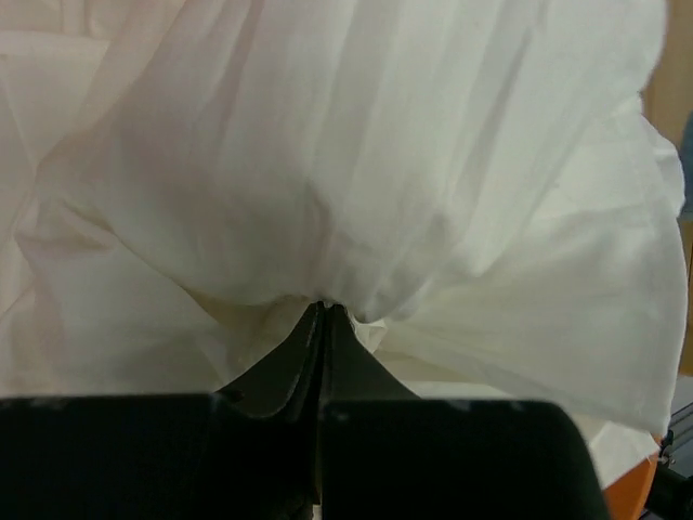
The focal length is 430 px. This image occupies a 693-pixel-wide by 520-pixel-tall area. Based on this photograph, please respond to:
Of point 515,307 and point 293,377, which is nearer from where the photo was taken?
point 293,377

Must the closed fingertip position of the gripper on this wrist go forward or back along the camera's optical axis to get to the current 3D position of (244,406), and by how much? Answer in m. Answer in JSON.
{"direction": "back", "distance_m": 0.082}

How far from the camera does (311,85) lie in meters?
0.134

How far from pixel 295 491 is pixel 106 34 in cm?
15.3

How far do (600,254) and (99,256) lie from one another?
0.187m

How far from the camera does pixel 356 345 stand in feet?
0.340

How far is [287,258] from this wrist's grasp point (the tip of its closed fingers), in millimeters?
25

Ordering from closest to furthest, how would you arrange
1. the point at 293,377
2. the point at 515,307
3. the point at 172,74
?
1. the point at 293,377
2. the point at 172,74
3. the point at 515,307

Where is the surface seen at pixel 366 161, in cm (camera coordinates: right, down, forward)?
(0.7, -3.3, 13.8)

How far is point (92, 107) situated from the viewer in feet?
0.453

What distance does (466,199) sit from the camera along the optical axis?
0.150m

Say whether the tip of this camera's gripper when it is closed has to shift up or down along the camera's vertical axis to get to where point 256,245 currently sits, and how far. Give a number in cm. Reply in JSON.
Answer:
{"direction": "up", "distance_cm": 2.4}

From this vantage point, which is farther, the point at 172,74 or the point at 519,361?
the point at 519,361

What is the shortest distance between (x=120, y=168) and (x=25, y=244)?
0.131 feet

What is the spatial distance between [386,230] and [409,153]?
0.027 metres

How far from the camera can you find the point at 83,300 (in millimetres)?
138

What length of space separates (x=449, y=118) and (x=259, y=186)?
0.229ft

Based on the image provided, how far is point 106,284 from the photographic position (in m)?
0.140

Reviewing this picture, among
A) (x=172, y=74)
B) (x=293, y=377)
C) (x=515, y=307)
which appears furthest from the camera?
(x=515, y=307)

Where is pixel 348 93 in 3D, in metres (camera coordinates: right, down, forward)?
(0.001, -0.055, 0.135)

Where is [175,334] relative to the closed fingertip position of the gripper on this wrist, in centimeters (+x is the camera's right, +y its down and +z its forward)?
(-5.4, 0.7, 0.0)

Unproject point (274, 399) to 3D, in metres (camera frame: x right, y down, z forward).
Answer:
(-0.012, 0.023, 0.071)

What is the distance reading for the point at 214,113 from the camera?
13.2 cm

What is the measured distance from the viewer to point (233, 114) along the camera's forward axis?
0.132 meters

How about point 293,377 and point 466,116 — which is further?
point 466,116

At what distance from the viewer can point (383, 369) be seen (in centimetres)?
8.9

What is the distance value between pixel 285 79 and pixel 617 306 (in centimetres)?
15.5
